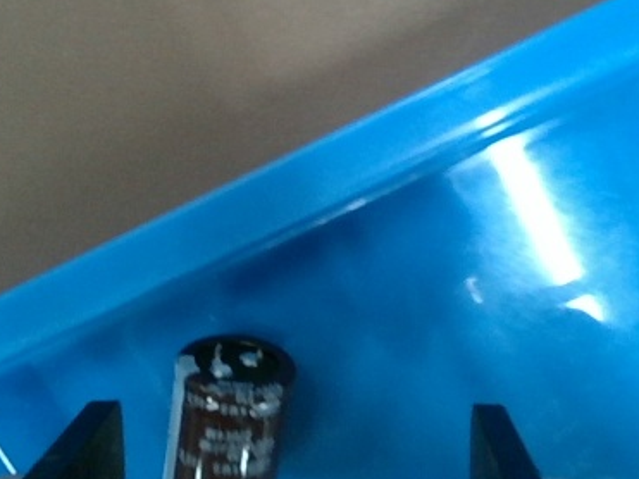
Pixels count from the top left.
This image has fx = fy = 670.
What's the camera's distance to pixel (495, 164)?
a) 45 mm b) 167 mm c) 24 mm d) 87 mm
b
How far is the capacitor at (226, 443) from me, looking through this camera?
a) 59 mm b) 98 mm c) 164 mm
c
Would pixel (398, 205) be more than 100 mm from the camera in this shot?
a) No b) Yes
b
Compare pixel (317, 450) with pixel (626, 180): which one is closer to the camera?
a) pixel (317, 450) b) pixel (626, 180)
b
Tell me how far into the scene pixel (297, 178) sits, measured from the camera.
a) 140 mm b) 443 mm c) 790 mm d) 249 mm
a
